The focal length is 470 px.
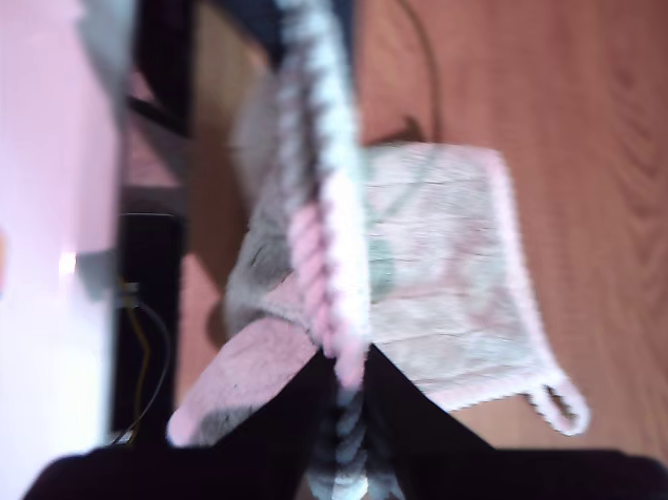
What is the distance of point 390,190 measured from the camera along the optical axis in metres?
0.255

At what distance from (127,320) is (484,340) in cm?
17.9

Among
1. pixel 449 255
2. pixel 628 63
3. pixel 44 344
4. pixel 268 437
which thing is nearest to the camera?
pixel 268 437

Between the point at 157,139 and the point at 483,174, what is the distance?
17.7cm

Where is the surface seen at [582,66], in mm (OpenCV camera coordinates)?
(162, -120, 310)

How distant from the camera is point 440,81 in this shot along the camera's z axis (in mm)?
285

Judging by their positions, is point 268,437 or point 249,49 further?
point 249,49

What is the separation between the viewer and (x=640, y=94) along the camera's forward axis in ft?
1.036

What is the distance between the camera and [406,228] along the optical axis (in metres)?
0.252

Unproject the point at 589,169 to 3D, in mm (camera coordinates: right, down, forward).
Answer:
(159, -50, 296)

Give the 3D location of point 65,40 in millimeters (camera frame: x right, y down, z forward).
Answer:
(-135, -106, 243)

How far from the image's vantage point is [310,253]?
0.111 meters

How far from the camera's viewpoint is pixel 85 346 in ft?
0.720

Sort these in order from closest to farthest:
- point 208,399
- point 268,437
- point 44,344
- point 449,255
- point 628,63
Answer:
point 268,437 → point 208,399 → point 44,344 → point 449,255 → point 628,63

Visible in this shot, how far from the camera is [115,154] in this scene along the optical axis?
238 millimetres

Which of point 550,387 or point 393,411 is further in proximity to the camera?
point 550,387

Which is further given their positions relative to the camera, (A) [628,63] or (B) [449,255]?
(A) [628,63]

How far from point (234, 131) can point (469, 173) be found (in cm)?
13.2

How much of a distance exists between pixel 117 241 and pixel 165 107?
7.4 centimetres

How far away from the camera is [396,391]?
0.097 metres

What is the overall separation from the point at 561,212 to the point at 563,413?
0.116 metres

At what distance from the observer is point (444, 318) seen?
0.248 meters

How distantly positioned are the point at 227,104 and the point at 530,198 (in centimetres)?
18.2
